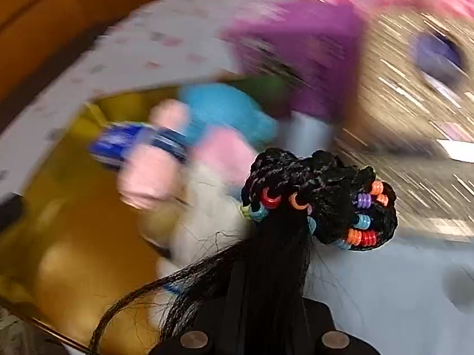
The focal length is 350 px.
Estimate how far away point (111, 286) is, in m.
0.281
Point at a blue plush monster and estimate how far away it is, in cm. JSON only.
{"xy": [215, 104], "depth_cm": 29.8}
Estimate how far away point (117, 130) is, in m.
0.353
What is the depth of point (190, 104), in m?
0.300
